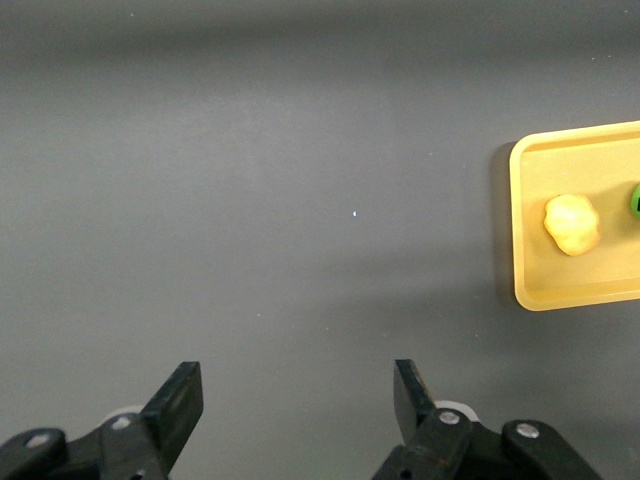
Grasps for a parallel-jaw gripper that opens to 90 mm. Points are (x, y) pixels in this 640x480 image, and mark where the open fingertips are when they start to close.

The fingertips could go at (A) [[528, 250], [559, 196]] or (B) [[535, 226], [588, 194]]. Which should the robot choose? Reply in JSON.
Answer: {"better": "B", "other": "slips"}

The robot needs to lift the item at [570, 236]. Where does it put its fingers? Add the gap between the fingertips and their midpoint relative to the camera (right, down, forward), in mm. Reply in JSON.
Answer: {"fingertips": [[550, 247], [580, 193]], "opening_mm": 89, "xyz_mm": [358, -35, 570]}

